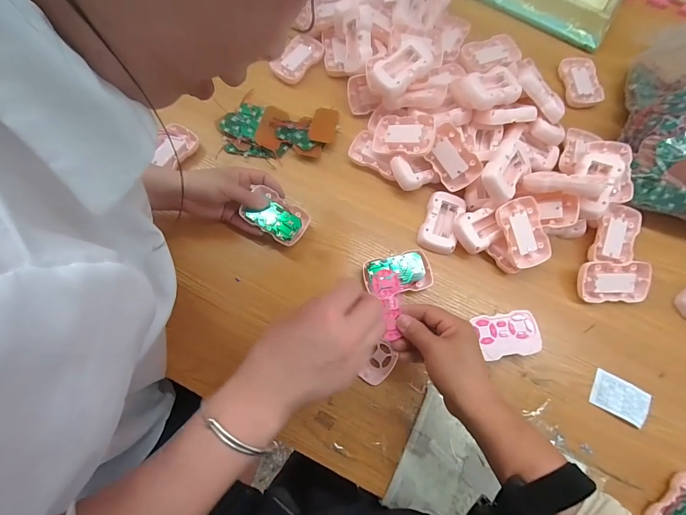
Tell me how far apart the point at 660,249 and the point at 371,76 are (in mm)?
489

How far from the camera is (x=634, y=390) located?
0.438m

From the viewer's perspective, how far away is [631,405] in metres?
0.429

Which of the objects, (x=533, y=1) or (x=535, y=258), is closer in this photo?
(x=535, y=258)

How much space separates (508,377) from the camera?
0.435 metres

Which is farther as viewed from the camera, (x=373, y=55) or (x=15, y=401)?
(x=373, y=55)

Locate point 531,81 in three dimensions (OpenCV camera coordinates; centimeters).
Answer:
(27.5, -25.7, 48.1)

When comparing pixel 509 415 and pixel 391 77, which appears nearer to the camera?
pixel 509 415

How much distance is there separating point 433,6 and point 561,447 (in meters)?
0.675

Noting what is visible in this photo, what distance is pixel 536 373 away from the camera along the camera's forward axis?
440 millimetres

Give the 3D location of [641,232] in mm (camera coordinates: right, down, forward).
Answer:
(439, -36, 485)

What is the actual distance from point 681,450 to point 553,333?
0.206 meters

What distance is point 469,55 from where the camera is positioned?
546 mm

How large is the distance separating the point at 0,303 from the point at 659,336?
2.172ft

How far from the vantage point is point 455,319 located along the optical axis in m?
0.338

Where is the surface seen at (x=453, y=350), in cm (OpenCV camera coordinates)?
(10.5, 8.8, 31.3)

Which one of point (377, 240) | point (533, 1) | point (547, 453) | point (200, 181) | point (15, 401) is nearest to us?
point (15, 401)

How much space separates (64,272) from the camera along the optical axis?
4.29 inches

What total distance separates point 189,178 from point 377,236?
0.881 ft

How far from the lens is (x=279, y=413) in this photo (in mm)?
240

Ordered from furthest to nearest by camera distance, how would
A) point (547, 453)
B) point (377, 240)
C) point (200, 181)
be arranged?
point (377, 240) → point (200, 181) → point (547, 453)

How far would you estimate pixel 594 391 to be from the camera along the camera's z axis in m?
0.437

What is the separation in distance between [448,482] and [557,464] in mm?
172
